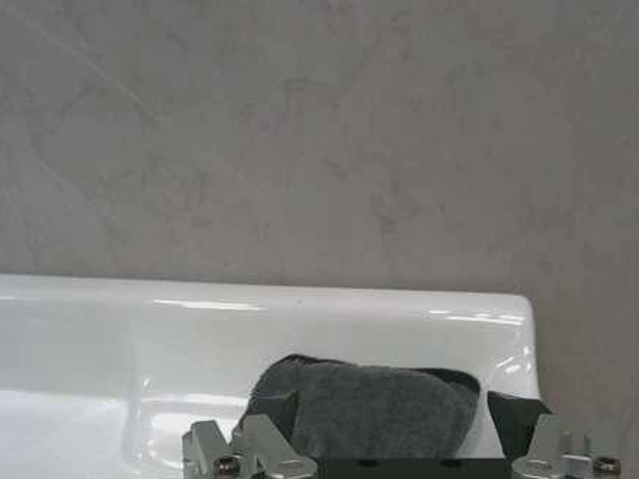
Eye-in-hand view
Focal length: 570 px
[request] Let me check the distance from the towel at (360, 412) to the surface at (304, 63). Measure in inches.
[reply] Approx. 6.3 inches.
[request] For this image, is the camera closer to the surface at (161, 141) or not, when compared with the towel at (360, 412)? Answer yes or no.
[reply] No.
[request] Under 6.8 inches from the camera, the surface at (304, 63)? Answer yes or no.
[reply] No.
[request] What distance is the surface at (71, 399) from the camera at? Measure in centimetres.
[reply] Approx. 33.1 centimetres.
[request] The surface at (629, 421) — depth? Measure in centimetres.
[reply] Approx. 32.9 centimetres.
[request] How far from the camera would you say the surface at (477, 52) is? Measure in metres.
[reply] Approx. 0.253 metres.
